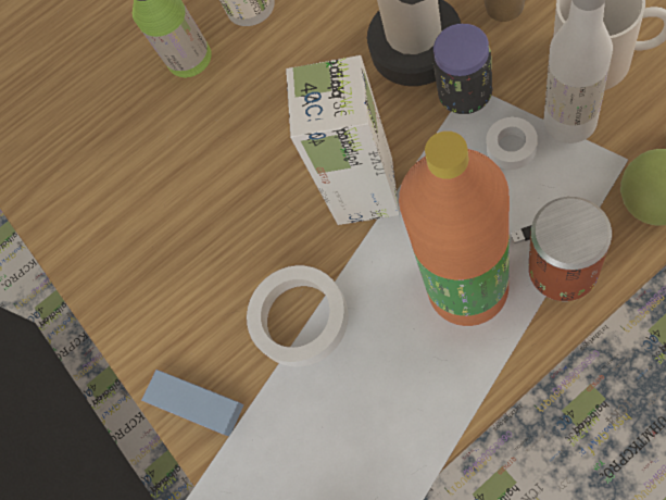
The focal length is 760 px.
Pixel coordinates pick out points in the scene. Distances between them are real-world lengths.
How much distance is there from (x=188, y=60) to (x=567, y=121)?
47.1cm

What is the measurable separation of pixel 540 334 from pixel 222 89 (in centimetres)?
49.9

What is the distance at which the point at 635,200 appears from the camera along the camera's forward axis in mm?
753

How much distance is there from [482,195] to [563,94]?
262 mm

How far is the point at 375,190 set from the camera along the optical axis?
31.30 inches

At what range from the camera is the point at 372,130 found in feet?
2.280

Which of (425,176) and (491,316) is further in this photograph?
(491,316)

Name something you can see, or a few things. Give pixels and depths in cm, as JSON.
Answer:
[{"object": "bottle", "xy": [578, 64], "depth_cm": 71.1}, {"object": "jar", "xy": [463, 69], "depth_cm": 80.0}, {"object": "block", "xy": [192, 402], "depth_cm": 81.3}]

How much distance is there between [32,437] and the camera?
1318 mm

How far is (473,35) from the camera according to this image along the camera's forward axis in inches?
31.91

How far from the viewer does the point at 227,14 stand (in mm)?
1003

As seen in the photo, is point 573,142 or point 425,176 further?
point 573,142

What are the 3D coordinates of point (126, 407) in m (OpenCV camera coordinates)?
(-0.441, 0.337, 1.667)

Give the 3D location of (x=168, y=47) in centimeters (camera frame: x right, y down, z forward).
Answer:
(-19.7, -24.4, 93.4)

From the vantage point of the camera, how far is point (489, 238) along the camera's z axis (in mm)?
587

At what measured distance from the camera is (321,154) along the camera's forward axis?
0.717 m

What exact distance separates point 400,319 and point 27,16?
2.259 feet
